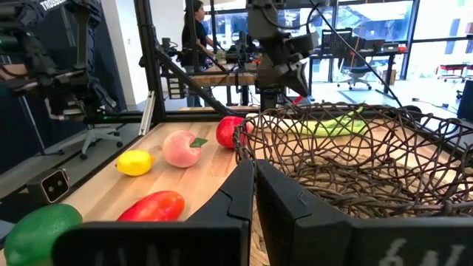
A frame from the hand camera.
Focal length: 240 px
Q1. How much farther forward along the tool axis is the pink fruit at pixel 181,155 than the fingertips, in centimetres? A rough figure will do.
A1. The pink fruit at pixel 181,155: 33 centimetres.

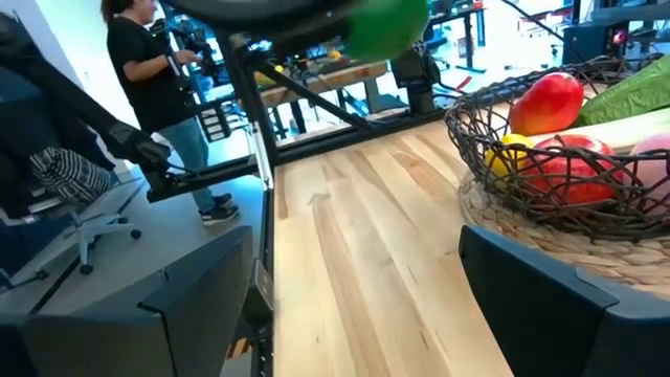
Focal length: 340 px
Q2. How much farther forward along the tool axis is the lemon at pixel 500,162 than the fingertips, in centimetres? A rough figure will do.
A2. The lemon at pixel 500,162: 26 centimetres.

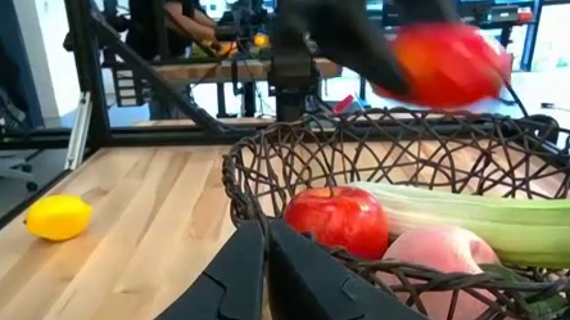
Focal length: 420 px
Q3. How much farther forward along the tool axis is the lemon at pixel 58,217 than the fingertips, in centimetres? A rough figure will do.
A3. The lemon at pixel 58,217: 32 centimetres.

